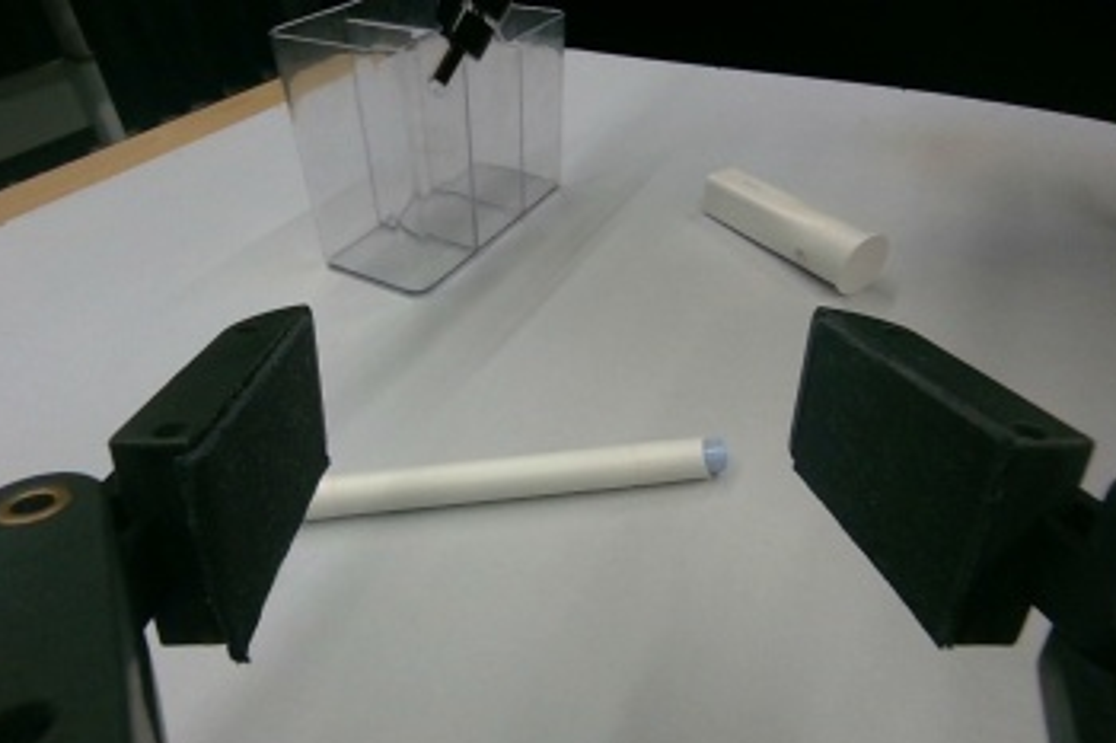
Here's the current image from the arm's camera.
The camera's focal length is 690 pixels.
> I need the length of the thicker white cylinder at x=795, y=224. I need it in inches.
Somewhere around 3.4 in.
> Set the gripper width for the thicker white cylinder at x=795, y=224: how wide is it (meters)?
0.025 m or so.
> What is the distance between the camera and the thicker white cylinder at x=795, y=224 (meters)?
It's about 0.294 m away.
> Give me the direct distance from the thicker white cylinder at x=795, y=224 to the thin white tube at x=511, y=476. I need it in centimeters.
Just about 17.7 cm.
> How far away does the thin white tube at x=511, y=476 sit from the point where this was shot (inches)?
It's about 8.2 in away.
